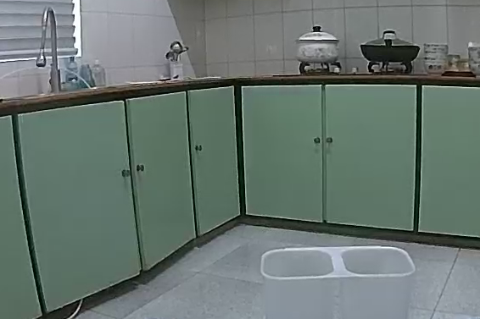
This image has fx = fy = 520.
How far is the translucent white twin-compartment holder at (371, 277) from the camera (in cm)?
51.3
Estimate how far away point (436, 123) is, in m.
2.262
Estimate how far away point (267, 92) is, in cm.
259.1
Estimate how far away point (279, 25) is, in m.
3.046
